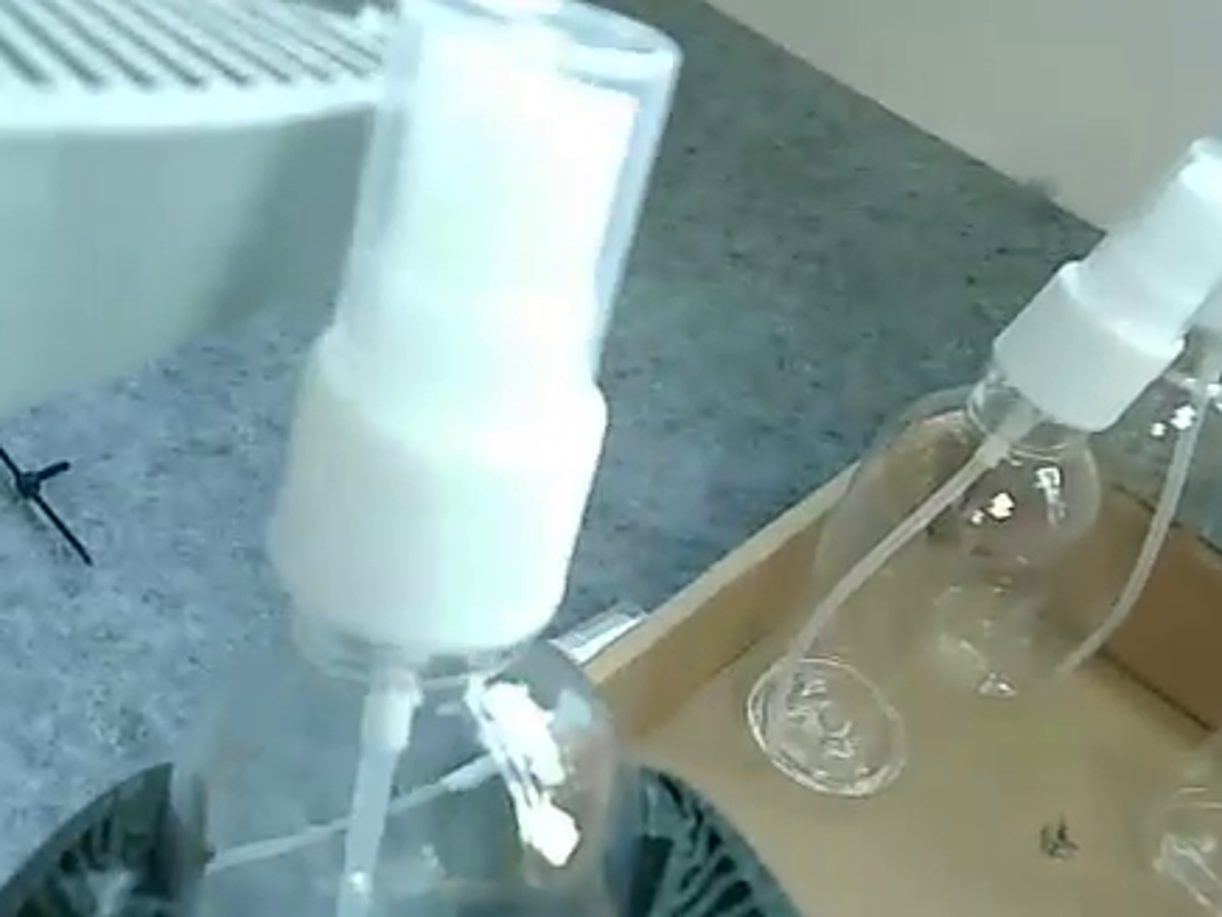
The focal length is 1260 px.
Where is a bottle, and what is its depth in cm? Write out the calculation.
Pixel: (962, 517)
Edge pixels: (910, 411), (1096, 509)
Apparent span = √((1096 - 910)² + (509 - 411)²) = 210 px
True span ≈ 3.5 cm
Depth = focal length × true span / apparent span = 1260 × 3.5 / 210 = 21.0 cm
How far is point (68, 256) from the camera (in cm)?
7.1
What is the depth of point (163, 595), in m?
0.298
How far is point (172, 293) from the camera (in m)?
0.078
